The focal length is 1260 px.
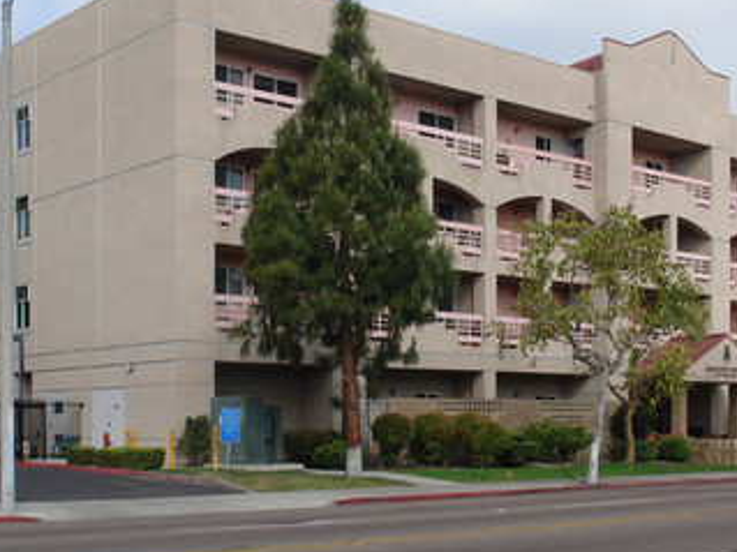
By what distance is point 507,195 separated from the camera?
1685 inches

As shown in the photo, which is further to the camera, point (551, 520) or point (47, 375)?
point (47, 375)

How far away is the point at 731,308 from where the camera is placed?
180 ft

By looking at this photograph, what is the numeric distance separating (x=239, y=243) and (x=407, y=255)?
6.87 m

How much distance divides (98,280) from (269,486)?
11.7 m

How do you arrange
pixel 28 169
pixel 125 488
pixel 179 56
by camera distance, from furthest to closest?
pixel 28 169, pixel 179 56, pixel 125 488

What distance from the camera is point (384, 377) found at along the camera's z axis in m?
41.2

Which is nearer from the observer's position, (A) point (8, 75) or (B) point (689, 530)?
(B) point (689, 530)

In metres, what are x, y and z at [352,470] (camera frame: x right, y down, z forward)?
(-0.40, 4.87, 31.79)

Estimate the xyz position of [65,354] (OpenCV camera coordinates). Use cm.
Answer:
(-954, 247, 3987)

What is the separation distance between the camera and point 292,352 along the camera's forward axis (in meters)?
32.6

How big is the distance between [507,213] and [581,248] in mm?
11561

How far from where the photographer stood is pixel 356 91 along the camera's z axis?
3187 centimetres

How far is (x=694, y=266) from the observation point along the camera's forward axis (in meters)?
50.4

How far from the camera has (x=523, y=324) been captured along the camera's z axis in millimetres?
43104

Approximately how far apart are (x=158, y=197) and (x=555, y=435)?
1417 cm

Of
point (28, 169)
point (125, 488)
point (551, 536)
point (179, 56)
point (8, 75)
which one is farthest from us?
point (28, 169)

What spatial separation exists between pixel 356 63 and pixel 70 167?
37.5 feet

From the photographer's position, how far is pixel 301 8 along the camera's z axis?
3797 cm

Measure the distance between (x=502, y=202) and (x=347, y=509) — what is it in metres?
19.5

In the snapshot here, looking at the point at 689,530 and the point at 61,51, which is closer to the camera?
the point at 689,530

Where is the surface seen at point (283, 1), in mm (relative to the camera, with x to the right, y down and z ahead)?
(-2560, -8245, 37533)

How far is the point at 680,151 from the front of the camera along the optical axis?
170ft
